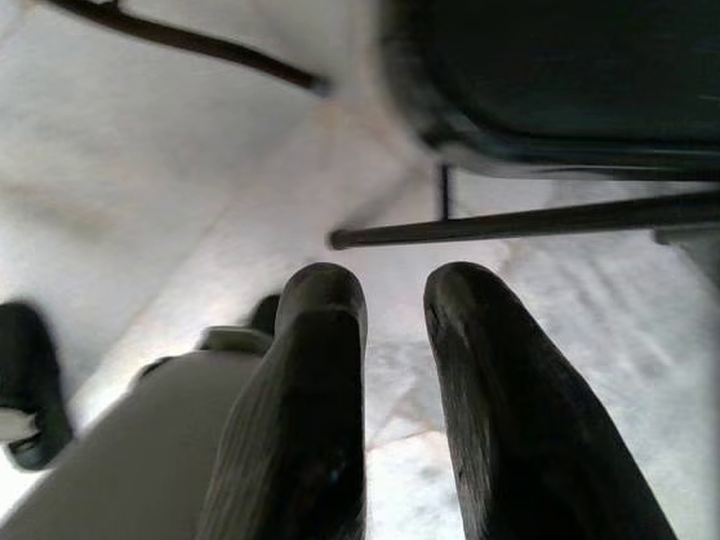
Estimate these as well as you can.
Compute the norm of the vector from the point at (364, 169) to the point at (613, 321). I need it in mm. ~385 mm.
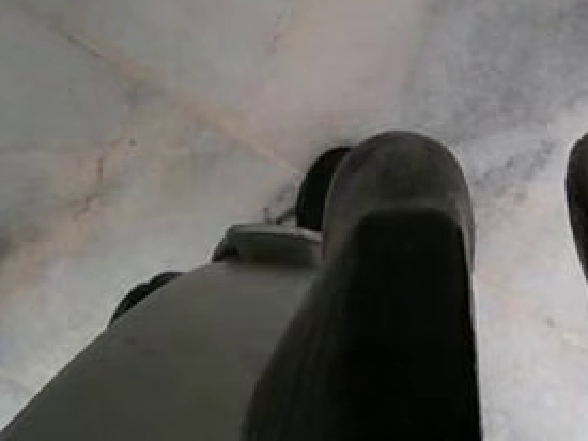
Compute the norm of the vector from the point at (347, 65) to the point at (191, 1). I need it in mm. ~123 mm.
